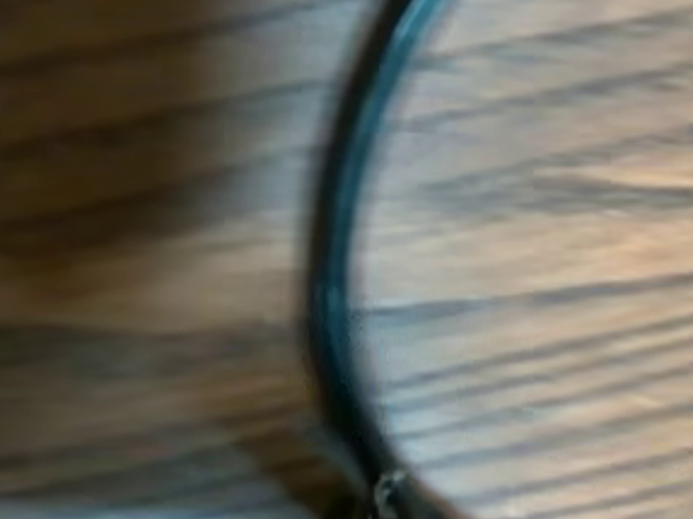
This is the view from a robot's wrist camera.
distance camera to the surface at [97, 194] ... 8 centimetres
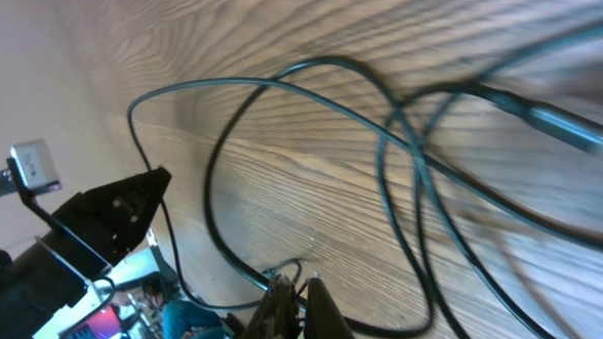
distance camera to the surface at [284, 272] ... 37 centimetres
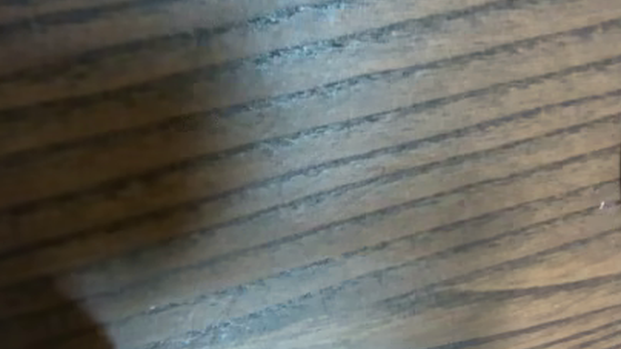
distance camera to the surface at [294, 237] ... 10 centimetres
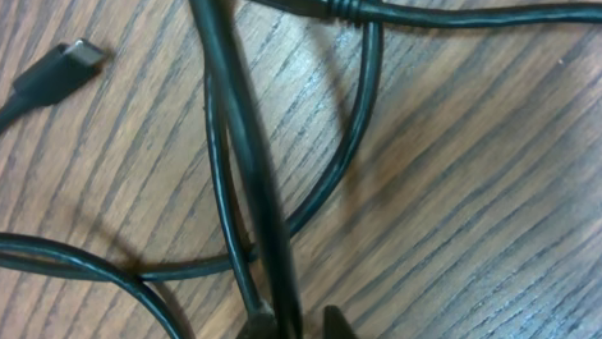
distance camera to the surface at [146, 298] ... 14 centimetres
